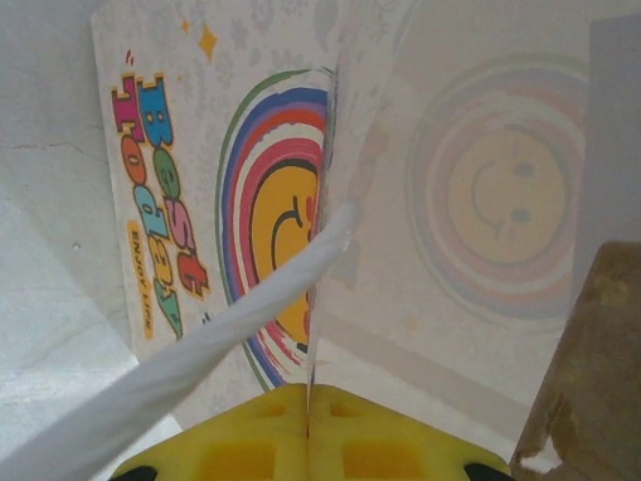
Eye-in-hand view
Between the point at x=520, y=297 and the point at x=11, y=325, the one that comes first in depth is the point at x=520, y=297.
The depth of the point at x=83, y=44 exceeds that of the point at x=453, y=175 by 1.5 inches.
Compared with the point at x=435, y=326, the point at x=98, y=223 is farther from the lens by 1.8 inches.
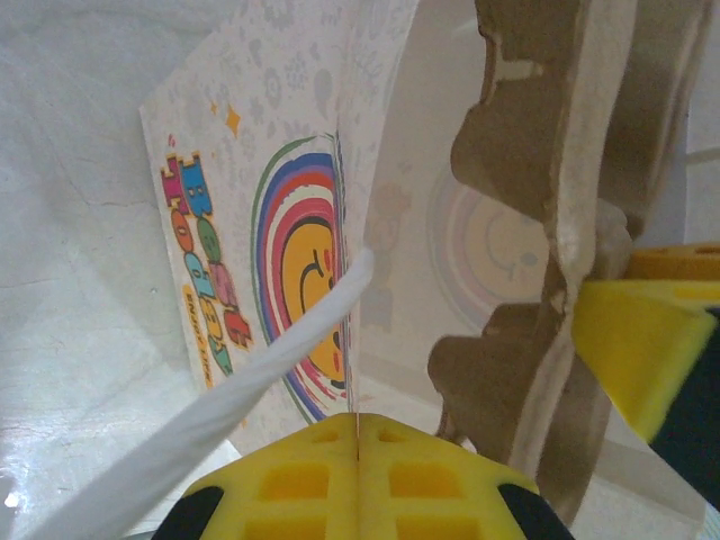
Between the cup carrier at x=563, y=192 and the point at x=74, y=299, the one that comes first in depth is the cup carrier at x=563, y=192.
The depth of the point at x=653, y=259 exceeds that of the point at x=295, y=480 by 2.5 inches.
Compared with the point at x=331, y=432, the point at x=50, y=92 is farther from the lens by 7.1 inches.
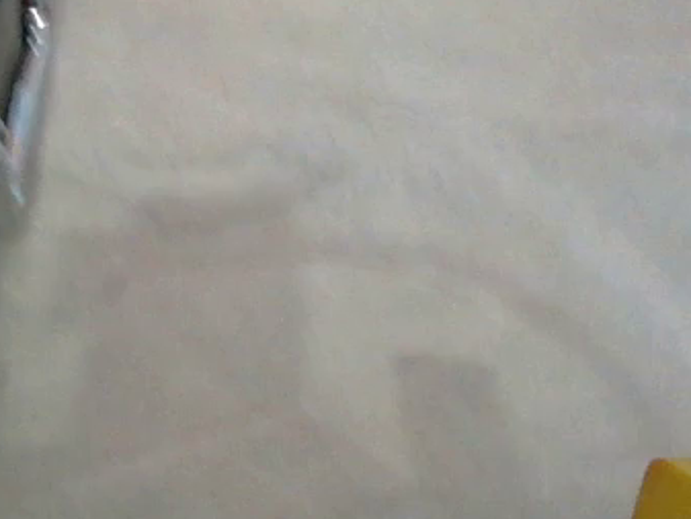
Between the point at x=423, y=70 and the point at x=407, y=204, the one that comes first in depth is the point at x=407, y=204.
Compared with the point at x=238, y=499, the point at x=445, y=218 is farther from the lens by 2.7 inches.
